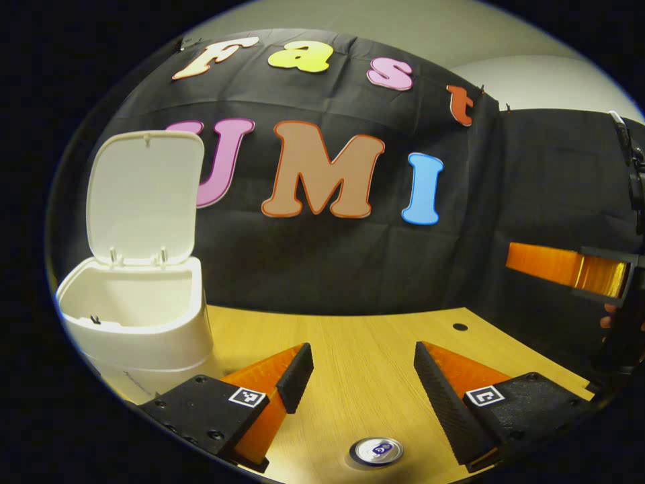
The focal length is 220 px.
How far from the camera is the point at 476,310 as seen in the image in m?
0.638

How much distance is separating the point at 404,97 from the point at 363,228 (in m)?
0.551

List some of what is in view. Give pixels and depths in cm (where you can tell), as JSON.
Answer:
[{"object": "wooden desktop", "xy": [365, 363], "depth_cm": 36.7}, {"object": "white garbage bin", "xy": [136, 323]}, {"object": "pop can", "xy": [375, 451]}]

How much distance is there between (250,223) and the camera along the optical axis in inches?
23.15

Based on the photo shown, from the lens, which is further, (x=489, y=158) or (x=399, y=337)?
(x=489, y=158)

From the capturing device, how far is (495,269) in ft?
1.940

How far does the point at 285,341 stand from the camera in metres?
0.437

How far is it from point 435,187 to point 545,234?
53.8 centimetres

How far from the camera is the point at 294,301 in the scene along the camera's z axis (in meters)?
0.683

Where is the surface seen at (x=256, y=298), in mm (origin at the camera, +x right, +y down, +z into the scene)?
(-221, 206, 654)

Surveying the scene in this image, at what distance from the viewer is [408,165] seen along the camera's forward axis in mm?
607

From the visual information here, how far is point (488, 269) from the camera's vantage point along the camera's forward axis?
60.2 cm

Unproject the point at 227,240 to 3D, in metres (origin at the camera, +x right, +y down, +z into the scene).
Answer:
(-0.283, -0.006, 0.586)

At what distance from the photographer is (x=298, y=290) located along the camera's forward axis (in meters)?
0.676

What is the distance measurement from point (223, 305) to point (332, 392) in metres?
0.502

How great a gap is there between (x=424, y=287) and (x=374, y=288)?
186mm

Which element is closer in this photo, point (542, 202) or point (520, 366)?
point (520, 366)
